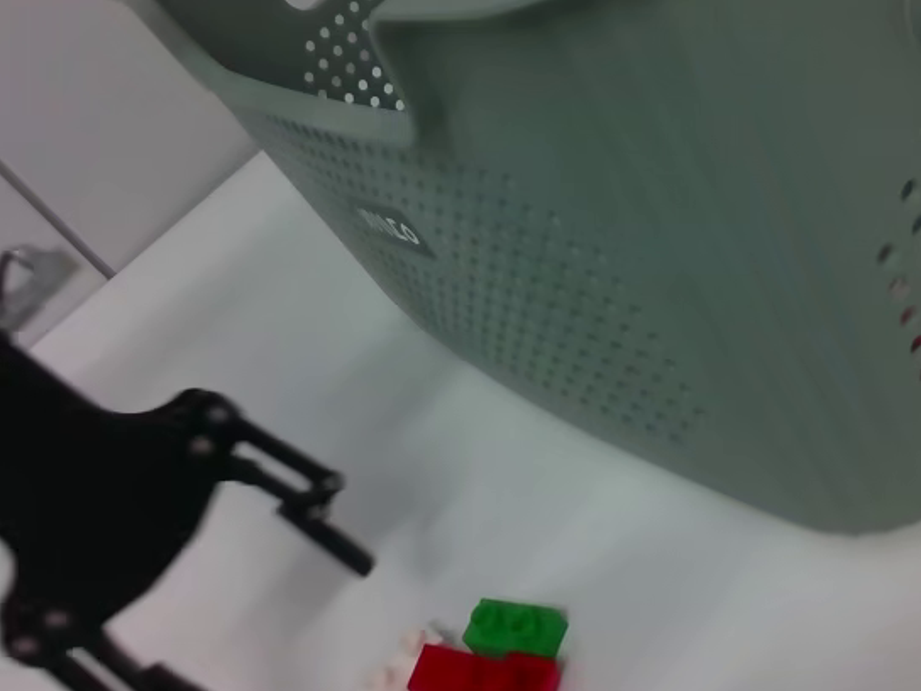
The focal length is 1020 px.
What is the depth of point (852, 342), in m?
0.239
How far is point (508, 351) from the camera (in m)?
0.357
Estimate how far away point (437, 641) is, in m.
0.347
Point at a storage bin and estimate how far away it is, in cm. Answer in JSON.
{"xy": [669, 239], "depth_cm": 22.1}
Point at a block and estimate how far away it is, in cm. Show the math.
Location: (496, 652)
Edge pixels: (512, 652), (518, 604)
Size in the image = sqrt((518 - 512)**2 + (652 - 604)**2) = 48 px
Actual size ~ 1.6 cm
Depth = focal length * actual size / size in the image = 1020 * 1.6 / 48 = 34.0 cm
